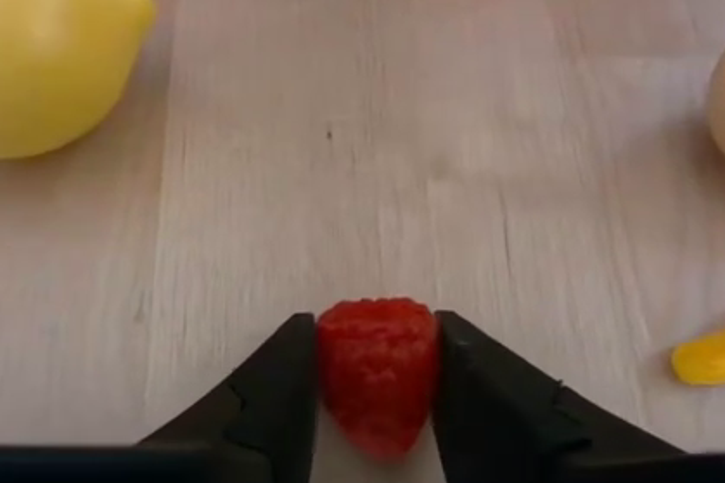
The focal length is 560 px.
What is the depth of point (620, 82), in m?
0.132
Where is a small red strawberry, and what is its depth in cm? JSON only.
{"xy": [374, 367], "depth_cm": 8.9}
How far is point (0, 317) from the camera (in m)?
0.110
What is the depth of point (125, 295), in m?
0.112
